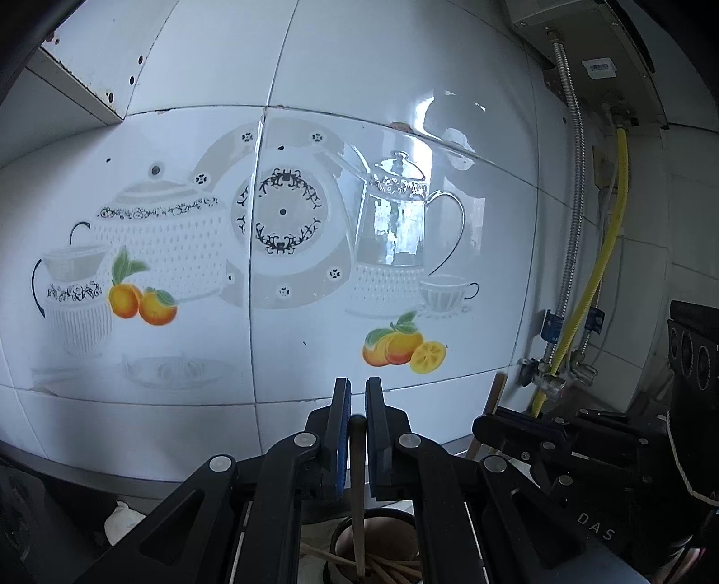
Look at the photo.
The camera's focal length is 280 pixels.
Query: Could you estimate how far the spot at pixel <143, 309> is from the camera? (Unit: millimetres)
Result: Maybe 172 millimetres.
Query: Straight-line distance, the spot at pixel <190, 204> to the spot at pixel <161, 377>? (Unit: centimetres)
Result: 14.5 centimetres or so.
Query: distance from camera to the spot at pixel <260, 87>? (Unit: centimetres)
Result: Depth: 16.8 centimetres.
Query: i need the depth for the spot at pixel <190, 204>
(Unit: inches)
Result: I'd estimate 6.8 inches.
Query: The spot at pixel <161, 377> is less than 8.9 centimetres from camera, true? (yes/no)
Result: No
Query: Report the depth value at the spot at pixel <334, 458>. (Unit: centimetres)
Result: That's 7.3 centimetres.
